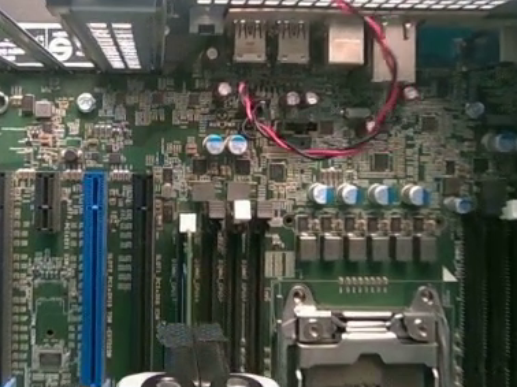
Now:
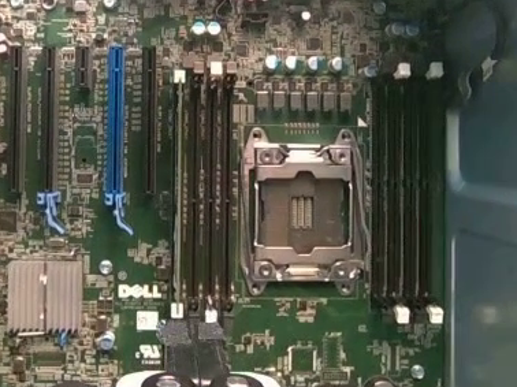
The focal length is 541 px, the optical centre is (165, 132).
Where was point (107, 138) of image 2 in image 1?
[82, 302]
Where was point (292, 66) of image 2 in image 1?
[351, 200]
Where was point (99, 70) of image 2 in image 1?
[70, 202]
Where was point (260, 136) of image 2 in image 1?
[304, 297]
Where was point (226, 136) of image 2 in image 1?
[255, 299]
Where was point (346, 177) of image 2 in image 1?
[430, 361]
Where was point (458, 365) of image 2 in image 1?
out of view
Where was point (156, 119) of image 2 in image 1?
[153, 274]
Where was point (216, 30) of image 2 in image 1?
[241, 148]
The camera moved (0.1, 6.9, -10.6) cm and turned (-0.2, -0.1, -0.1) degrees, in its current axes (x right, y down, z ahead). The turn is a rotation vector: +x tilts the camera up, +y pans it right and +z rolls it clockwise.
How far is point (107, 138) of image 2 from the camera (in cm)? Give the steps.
Match in image 1: (82, 302)
Lens distortion: small
Corrected for the turn = (82, 302) rotated by (0.2, 0.1, 0.1) degrees = (83, 300)
Shift in y = 300 - 138 = 162 px
Pixels from centre = 300 - 132 = 168 px
Depth = (focal length · move down - pixels from centre · move ahead) / shift = (541 · 6.9 - 168 · (-10.6)) / 162 = (3732.9 - (-1780.8)) / 162 = 5513.7 / 162 = 34.0 cm
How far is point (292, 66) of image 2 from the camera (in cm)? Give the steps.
Match in image 1: (351, 200)
Lens distortion: small
Corrected for the turn = (351, 200) rotated by (0.2, 0.1, 0.1) degrees = (352, 198)
Shift in y = 198 - 66 = 132 px
Pixels from centre = 198 - 132 = 66 px
Depth = (focal length · move down - pixels from centre · move ahead) / shift = (541 · 6.9 - 66 · (-10.6)) / 132 = (3732.9 - (-699.6)) / 132 = 4432.5 / 132 = 33.6 cm
